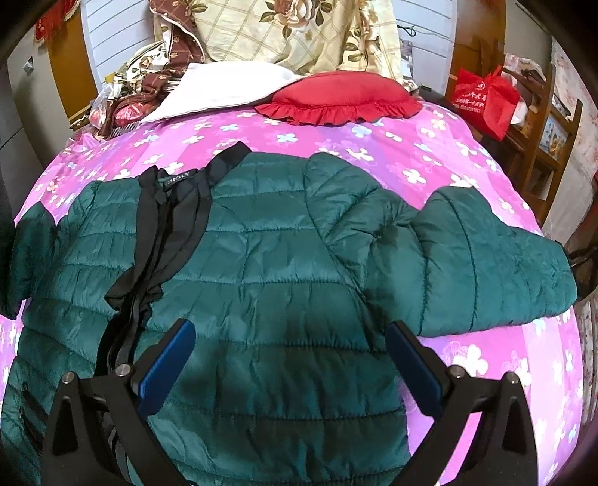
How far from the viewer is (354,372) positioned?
0.433 feet

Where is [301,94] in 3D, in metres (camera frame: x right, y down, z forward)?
(0.026, -0.337, 0.393)

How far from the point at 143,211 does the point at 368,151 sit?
13.54 inches

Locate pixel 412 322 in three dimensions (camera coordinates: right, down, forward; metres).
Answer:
(0.082, 0.044, 0.131)

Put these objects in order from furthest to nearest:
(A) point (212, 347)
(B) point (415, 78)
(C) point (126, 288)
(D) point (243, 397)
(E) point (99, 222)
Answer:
(B) point (415, 78) → (E) point (99, 222) → (C) point (126, 288) → (A) point (212, 347) → (D) point (243, 397)

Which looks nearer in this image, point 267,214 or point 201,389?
point 201,389

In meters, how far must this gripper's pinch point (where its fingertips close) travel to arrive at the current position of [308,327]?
0.028

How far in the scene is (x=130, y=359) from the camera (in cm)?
13.3

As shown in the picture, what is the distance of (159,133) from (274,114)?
0.944 ft

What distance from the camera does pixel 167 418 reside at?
11.1 cm

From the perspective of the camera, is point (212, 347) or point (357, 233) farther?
point (357, 233)

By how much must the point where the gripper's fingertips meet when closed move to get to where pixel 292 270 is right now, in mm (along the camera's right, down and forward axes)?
(2, -25, 50)

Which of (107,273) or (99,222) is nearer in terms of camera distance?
(107,273)

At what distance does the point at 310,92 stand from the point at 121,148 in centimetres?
49.0

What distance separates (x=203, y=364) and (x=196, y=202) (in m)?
0.167

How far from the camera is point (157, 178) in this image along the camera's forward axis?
0.274m

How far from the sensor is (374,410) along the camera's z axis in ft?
0.381

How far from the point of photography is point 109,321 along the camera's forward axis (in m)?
0.147

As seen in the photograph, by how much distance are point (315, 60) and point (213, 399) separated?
3.279 feet

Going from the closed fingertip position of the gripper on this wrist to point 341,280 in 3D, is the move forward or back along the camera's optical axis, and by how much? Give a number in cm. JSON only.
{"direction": "forward", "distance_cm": 3.7}

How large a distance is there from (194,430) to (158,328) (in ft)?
0.274

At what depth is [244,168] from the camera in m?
0.259

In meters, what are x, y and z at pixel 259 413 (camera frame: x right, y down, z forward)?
(-0.018, 0.099, 0.118)

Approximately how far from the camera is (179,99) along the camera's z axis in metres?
0.454

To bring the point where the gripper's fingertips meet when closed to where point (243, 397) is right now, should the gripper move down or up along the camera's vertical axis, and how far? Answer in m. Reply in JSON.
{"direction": "down", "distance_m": 0.055}

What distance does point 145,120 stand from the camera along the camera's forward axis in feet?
1.450

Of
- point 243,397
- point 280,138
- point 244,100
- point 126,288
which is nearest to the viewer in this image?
point 243,397
